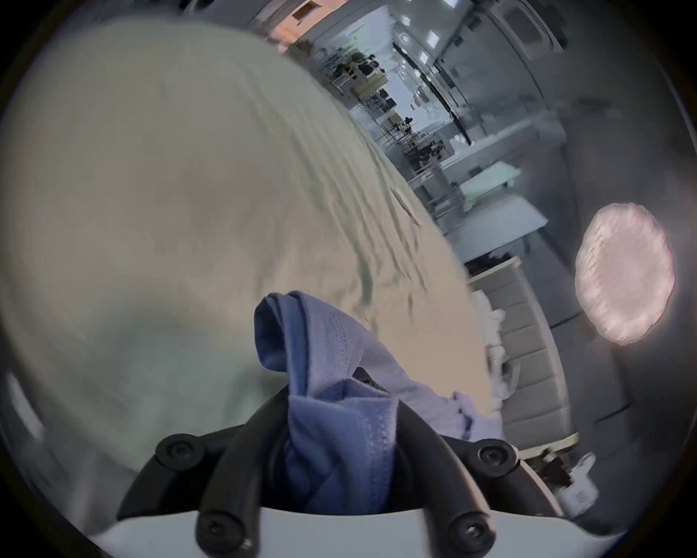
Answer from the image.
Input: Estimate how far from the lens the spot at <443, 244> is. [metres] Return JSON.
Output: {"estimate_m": 0.866}
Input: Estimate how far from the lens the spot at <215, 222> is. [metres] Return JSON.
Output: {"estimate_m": 0.131}
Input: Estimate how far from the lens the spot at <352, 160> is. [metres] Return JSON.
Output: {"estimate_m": 0.411}
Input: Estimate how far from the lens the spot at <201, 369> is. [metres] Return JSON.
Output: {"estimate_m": 0.093}
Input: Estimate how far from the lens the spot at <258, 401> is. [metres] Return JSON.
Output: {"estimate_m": 0.110}
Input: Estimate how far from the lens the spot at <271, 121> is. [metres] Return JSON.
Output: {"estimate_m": 0.232}
